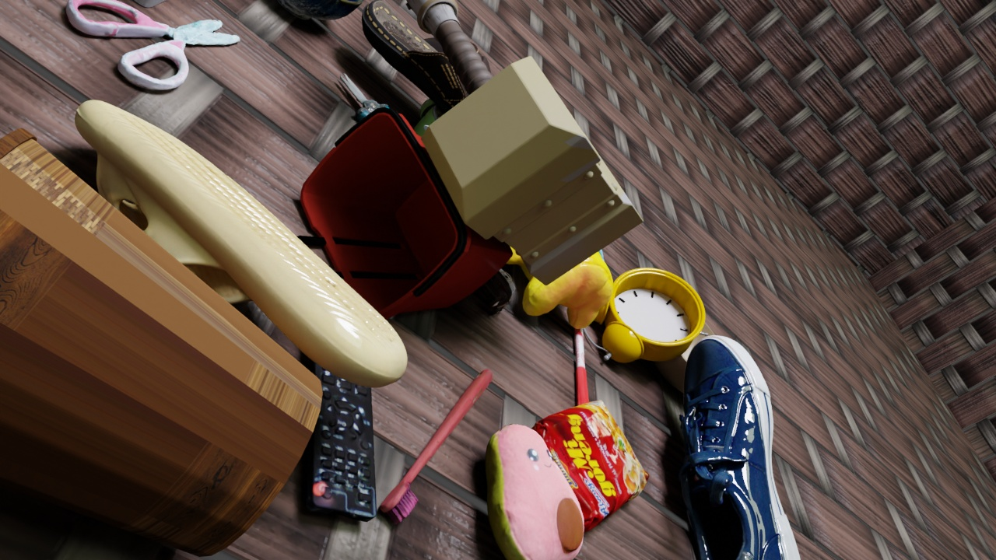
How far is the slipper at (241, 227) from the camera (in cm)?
43.2
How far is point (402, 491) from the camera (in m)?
0.525
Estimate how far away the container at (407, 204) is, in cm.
55.3
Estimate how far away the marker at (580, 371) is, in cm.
75.5
